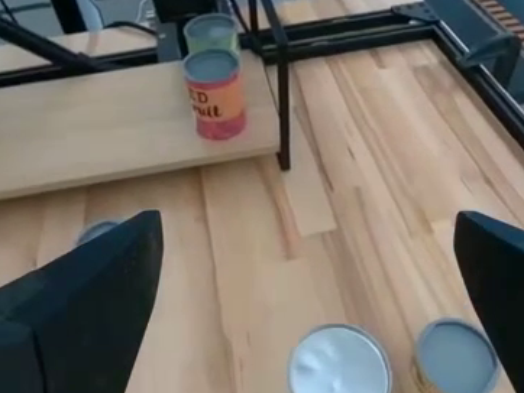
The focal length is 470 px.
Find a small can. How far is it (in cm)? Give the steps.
Position in the image: (337, 366)
Edge pixels: (290, 364), (388, 364)
Span in the image = 388 - 290 = 98 px
Real span ≈ 6.6 cm
Distance = focal length · real span / span in the image = 470 · 6.6 / 98 = 31.7 cm
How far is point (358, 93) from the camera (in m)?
0.667
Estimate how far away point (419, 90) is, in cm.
66.5
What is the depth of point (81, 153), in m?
0.545
